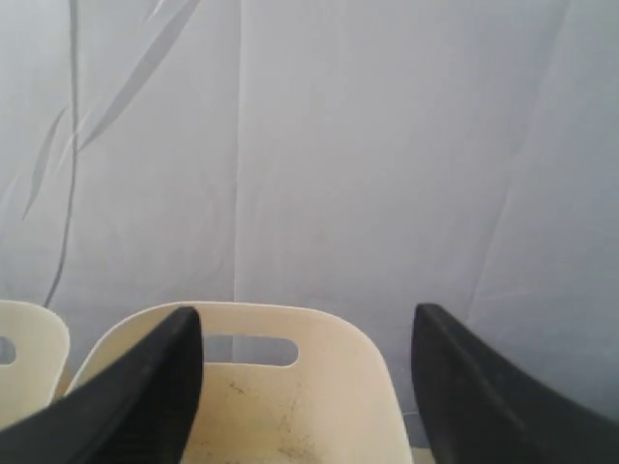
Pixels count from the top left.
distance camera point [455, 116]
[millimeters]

approx. 403 millimeters

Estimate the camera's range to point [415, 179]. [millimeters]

approx. 431 millimeters

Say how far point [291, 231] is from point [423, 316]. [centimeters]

approx. 35.8 centimeters

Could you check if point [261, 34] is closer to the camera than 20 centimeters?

no

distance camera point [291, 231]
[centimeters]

approx. 46.3 centimeters

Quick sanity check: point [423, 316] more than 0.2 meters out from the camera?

no

